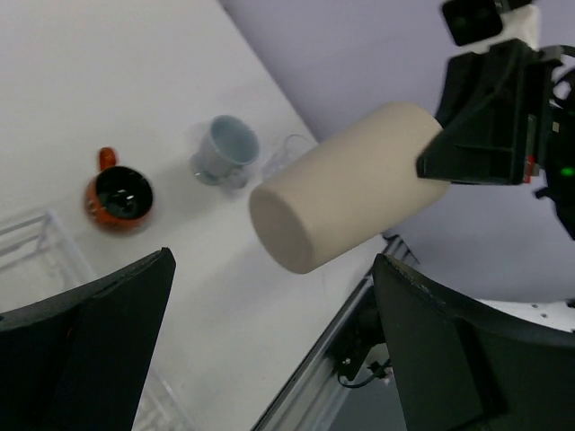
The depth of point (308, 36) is 0.763 m.
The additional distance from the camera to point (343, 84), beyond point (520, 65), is 0.529 m.
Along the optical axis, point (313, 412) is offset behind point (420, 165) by 0.325 m.
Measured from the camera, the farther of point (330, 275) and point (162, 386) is point (330, 275).
